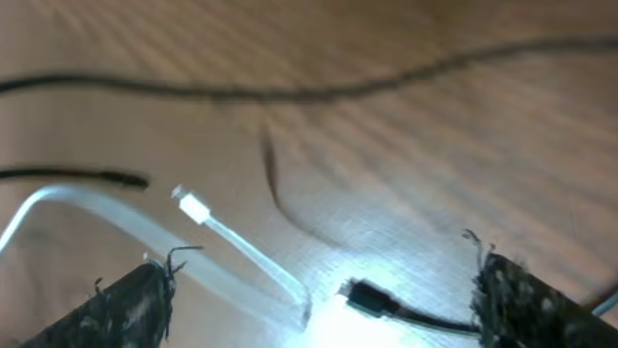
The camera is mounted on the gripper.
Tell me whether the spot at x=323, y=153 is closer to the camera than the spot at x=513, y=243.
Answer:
No
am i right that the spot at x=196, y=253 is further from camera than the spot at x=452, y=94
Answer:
Yes
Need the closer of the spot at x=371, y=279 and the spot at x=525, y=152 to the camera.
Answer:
The spot at x=525, y=152
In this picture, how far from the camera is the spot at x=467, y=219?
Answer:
About 8.8 inches
